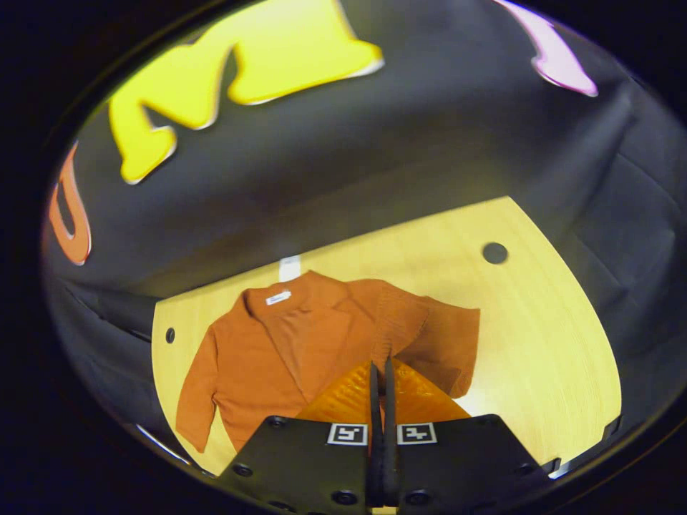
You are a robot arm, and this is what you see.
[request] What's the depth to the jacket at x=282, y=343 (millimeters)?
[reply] Approx. 366 mm.
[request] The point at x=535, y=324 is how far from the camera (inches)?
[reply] Approx. 10.6 in.
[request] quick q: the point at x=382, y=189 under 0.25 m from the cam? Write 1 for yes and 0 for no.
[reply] 0
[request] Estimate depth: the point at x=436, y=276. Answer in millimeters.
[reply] Approx. 388 mm.
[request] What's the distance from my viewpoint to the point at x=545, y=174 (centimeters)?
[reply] Approx. 34.6 cm.
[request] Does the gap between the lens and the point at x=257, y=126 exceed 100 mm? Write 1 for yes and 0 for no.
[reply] 1
